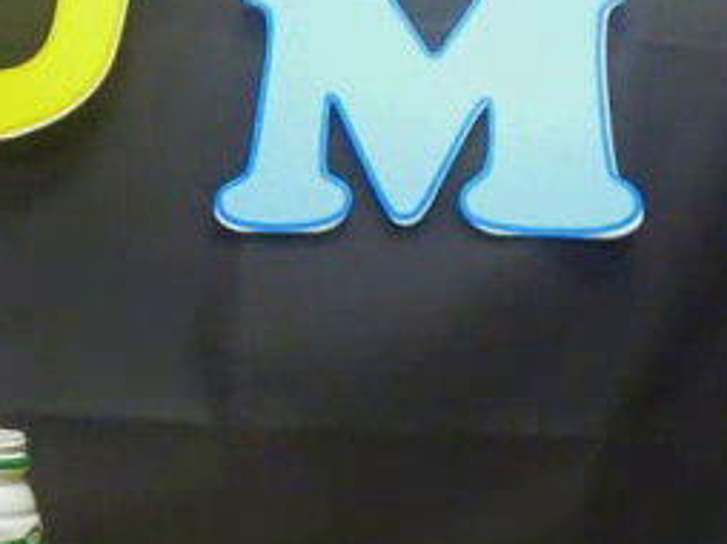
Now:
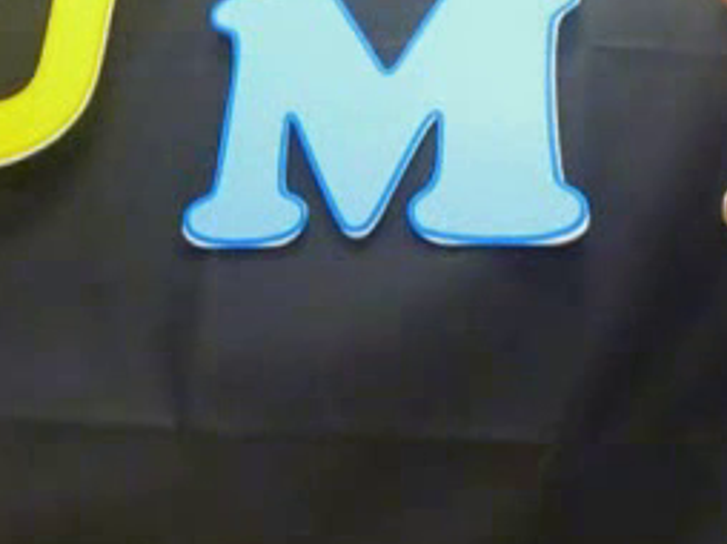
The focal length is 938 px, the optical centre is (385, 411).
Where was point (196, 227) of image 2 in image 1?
[230, 210]
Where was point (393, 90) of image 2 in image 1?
[439, 75]
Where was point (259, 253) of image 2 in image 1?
[299, 239]
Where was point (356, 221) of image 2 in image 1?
[404, 208]
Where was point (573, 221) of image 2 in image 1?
[627, 215]
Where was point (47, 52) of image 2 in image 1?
[58, 20]
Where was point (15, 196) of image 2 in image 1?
[23, 172]
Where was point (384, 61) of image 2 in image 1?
[429, 45]
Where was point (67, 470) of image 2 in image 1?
[91, 470]
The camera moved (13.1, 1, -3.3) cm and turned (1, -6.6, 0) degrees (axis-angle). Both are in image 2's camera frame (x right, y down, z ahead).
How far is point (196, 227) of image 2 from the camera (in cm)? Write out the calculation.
Same point in image 1: (230, 210)
Lens distortion: too large to triangulate
Depth by eye ≈ 83.9 cm
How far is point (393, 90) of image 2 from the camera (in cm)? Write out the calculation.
Same point in image 1: (439, 75)
Lens distortion: too large to triangulate
Depth by eye ≈ 81.5 cm
